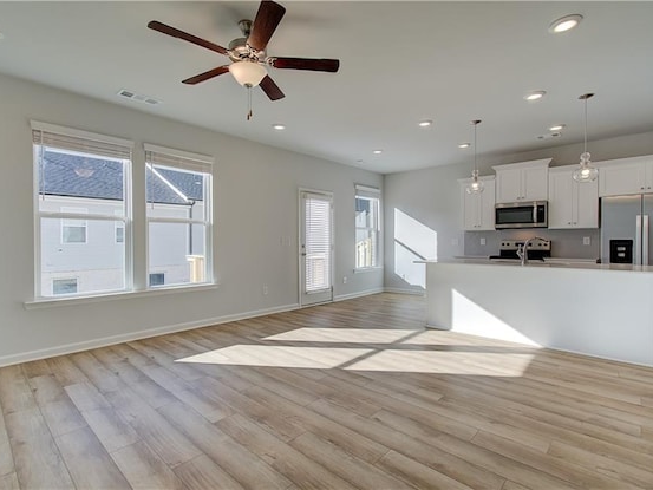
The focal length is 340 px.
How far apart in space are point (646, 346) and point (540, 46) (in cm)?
297

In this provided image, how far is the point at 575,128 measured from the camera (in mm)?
4954

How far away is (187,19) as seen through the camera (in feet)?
8.04

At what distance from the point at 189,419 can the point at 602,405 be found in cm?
298

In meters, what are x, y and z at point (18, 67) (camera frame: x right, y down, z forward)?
(-2.87, -1.65, 3.11)

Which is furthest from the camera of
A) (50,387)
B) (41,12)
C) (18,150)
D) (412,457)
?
(18,150)

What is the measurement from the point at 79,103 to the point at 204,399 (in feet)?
11.3

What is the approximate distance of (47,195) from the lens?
140 inches

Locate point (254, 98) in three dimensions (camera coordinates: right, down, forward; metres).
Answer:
(-0.81, -1.63, 3.82)

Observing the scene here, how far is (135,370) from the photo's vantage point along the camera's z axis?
3171mm

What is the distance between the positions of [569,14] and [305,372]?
11.2 ft

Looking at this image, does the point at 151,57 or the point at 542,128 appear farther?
the point at 542,128

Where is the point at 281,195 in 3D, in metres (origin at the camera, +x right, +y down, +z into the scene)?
(-0.78, -0.85, 5.90)

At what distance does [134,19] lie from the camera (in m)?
2.43

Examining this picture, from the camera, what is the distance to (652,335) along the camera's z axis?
339 cm

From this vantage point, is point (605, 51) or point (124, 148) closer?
point (605, 51)

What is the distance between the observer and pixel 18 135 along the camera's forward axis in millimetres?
3341

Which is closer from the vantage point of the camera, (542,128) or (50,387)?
(50,387)

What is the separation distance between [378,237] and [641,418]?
599 centimetres

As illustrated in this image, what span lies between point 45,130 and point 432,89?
4022mm

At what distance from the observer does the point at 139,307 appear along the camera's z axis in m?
4.20

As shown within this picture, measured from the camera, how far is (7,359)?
326 centimetres

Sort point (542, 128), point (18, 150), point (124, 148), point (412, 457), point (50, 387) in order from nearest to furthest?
point (412, 457), point (50, 387), point (18, 150), point (124, 148), point (542, 128)
